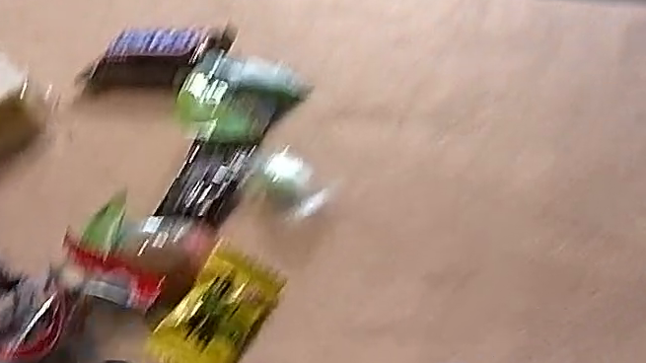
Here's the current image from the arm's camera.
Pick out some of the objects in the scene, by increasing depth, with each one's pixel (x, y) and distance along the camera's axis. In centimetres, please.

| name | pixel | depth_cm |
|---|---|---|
| green snack packet | [102, 234] | 22.5 |
| white wrapped candy | [284, 178] | 23.3 |
| black candy wrapper | [209, 182] | 23.8 |
| green snack packet | [224, 99] | 24.9 |
| black candy wrapper | [159, 57] | 28.0 |

